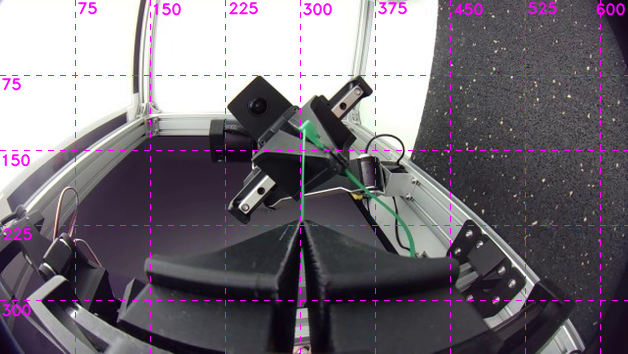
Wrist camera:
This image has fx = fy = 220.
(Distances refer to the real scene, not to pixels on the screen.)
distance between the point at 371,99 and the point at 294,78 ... 0.269 meters
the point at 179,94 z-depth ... 0.667 meters
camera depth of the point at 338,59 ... 0.726 meters
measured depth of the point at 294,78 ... 0.730 meters
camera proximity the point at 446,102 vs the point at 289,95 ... the point at 446,102
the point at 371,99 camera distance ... 0.686 meters
